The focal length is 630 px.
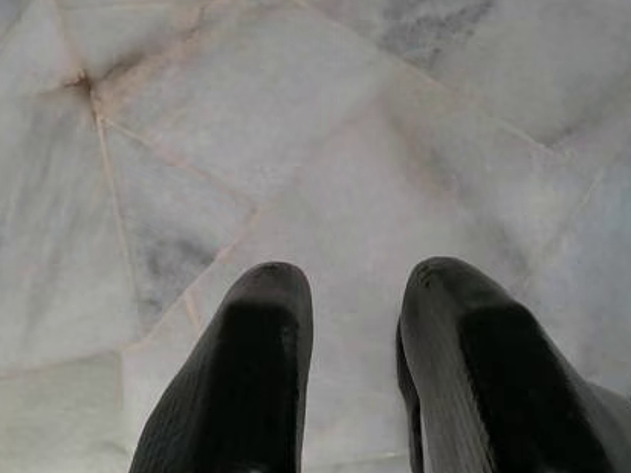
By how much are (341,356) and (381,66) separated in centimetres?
32.4

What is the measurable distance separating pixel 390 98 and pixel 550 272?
0.255m

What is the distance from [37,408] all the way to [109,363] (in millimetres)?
96

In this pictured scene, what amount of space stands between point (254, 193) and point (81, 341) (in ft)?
0.830

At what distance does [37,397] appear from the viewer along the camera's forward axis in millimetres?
683

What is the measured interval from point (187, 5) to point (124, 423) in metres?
0.482

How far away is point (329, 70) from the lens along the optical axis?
27.47 inches

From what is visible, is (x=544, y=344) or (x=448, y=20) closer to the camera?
(x=544, y=344)

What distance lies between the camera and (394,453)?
2.093 feet

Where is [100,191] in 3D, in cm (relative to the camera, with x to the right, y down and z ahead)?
(-24.5, -5.1, 70.2)

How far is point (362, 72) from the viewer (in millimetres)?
694

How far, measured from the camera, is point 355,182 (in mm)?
678

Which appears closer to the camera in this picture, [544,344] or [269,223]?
[544,344]

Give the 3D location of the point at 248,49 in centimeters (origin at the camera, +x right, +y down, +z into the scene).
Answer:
(-7.7, -21.4, 70.9)

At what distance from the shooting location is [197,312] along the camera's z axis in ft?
2.210

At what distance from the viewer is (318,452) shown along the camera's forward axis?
0.644 m

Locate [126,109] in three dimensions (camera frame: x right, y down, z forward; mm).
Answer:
(-219, -147, 712)

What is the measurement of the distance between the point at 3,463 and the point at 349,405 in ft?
1.279

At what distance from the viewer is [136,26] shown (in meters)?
0.725

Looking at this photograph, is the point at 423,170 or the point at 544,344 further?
the point at 423,170

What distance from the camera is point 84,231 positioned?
698 millimetres
